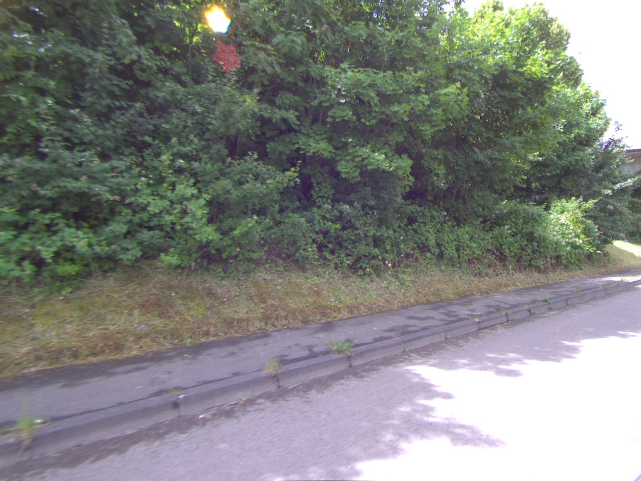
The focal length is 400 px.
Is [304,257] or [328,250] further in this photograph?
[328,250]

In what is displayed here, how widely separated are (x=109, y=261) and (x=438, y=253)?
8.05 meters

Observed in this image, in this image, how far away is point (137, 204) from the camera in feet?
19.5

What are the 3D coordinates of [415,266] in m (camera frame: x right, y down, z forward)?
(2.32, 0.60, 9.62)

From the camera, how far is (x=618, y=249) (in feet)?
66.8

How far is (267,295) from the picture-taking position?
632 centimetres

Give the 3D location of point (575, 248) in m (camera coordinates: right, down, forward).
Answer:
(9.26, 0.28, 14.24)

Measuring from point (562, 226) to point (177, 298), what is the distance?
13621 mm

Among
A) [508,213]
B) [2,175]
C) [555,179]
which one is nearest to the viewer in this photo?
[2,175]

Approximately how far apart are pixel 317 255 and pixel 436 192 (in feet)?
18.4

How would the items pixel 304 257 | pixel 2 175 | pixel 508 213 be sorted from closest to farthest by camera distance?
pixel 2 175 → pixel 304 257 → pixel 508 213

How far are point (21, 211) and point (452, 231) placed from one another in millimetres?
9485

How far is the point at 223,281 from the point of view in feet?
20.4

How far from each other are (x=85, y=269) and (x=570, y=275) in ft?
46.4

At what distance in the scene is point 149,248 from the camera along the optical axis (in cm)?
594

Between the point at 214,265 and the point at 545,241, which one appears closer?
the point at 214,265

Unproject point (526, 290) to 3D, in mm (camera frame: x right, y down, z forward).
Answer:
(5230, 1216, 10003)

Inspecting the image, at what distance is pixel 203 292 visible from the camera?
19.0ft

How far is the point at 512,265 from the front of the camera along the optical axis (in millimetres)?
11577

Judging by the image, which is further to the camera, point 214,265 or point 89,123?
point 214,265

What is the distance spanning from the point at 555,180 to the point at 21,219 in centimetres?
1813

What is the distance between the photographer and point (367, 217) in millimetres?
8273

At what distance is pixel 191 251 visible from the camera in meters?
6.07
